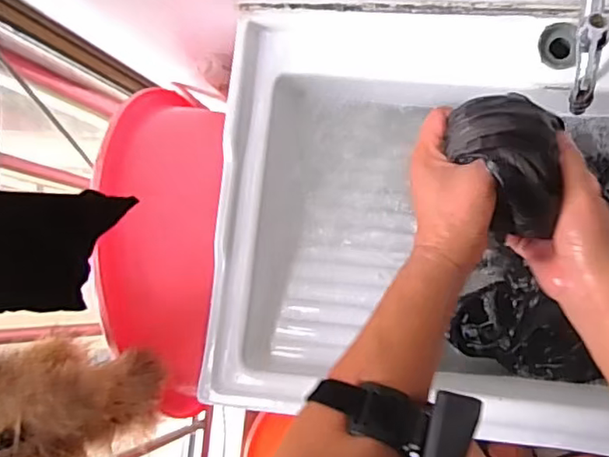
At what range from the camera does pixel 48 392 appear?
686 mm

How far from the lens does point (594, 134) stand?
0.73 metres

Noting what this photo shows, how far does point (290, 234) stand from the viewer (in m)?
0.81

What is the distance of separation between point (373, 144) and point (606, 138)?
1.035 ft

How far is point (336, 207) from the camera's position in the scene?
82.7 centimetres

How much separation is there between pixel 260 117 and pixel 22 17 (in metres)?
0.40

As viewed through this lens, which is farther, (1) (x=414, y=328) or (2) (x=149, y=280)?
(2) (x=149, y=280)

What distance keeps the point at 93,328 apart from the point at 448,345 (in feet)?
1.55

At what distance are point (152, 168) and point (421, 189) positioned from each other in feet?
1.75

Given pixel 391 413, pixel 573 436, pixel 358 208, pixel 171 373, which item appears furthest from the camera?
pixel 171 373

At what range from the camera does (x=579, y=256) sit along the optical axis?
0.44 m

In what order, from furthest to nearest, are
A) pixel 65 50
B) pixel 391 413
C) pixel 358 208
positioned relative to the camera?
pixel 65 50 → pixel 358 208 → pixel 391 413

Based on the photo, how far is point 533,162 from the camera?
17.07 inches

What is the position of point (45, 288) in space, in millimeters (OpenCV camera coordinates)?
(-258, 62, 671)

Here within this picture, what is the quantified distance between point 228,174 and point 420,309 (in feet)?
1.40

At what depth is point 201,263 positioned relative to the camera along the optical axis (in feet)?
3.05

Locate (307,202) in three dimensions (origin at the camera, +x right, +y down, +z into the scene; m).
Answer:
(0.009, -0.036, 0.821)

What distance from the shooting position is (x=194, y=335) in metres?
0.93

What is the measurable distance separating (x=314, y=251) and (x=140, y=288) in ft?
0.82

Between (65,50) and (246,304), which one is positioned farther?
(65,50)

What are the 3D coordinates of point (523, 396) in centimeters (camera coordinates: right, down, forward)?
(27.0, 20.8, 68.4)

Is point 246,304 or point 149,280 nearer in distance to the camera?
point 246,304

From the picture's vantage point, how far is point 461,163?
0.44 meters
